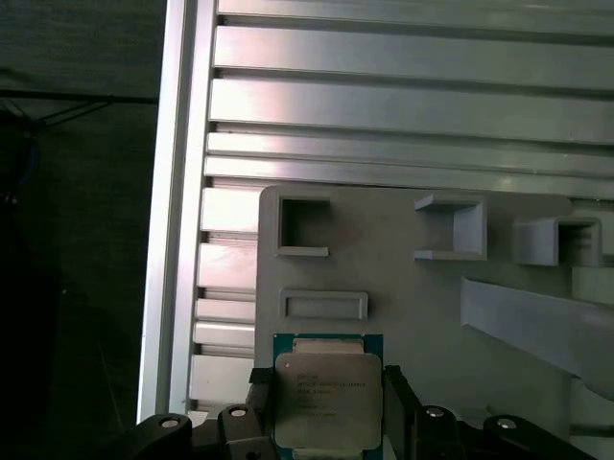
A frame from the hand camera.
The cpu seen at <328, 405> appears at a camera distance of fifteen centimetres.
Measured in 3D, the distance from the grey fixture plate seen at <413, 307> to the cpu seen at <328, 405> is thirteen centimetres.
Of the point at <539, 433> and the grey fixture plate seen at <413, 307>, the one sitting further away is the grey fixture plate seen at <413, 307>.
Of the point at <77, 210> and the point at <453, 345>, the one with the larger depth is the point at <77, 210>.
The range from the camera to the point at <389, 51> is twenty-seven centimetres.
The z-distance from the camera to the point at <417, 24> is twenty-seven centimetres.
